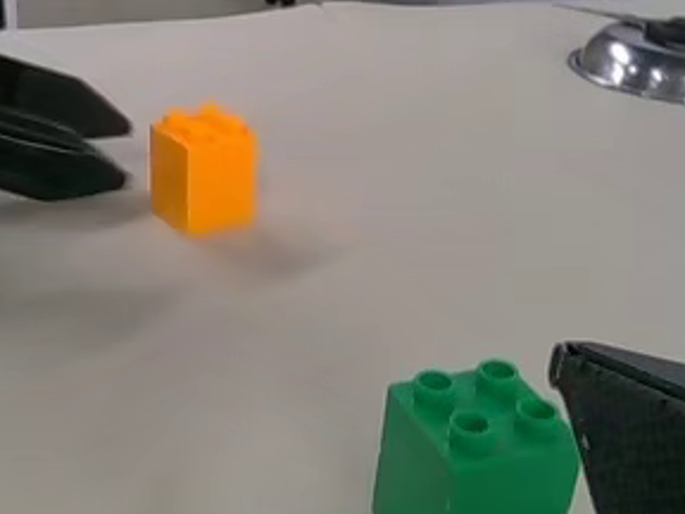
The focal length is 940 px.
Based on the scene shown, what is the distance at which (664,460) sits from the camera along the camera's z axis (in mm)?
87

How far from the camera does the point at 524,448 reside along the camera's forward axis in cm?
20.5

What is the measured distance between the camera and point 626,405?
9.4cm

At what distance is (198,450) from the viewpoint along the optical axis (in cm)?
25.3

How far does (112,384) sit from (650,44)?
0.458 meters

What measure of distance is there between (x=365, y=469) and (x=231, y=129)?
16.2cm

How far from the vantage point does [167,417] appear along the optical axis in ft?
0.869

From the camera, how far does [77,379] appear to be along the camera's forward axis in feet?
0.914

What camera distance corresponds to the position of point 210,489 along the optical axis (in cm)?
24.0

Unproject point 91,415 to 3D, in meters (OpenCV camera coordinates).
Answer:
(-0.073, 0.046, 0.264)

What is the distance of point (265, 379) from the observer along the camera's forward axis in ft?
0.935

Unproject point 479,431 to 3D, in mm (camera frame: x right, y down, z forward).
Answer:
(28, 37, 203)

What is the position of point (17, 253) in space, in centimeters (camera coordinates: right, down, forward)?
(-12.7, -0.2, 35.4)

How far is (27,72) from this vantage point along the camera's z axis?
1.298 ft
